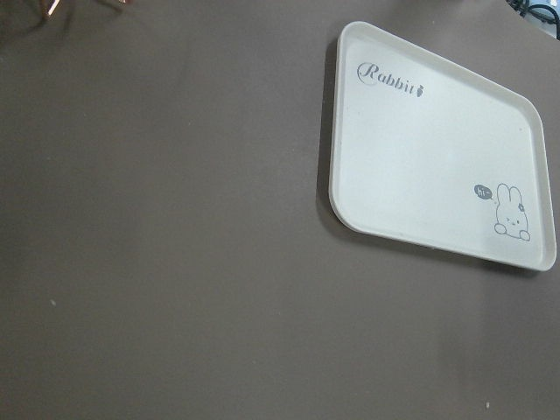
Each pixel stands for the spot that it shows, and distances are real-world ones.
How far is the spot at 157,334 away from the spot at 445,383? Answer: Approximately 26.2 cm
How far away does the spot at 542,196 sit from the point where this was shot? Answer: Approximately 49.6 cm
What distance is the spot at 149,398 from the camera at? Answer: Approximately 26.2 cm
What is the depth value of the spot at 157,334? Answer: Approximately 27.3 cm
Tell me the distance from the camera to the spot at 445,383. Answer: Approximately 36.8 cm
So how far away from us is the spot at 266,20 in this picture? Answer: Approximately 37.5 cm
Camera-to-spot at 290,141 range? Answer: Approximately 35.5 cm
